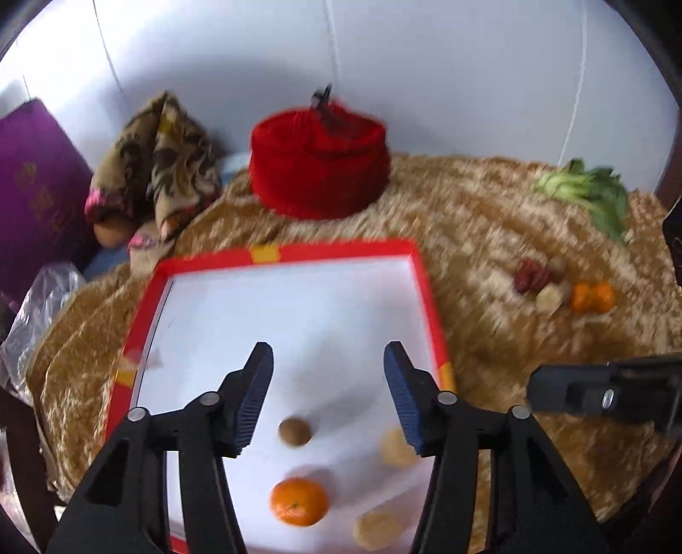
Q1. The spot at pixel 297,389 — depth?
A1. 0.179 m

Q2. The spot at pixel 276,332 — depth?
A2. 0.210 m

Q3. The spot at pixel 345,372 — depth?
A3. 0.184 m

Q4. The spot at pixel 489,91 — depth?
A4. 0.250 m

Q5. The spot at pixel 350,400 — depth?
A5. 0.171 m

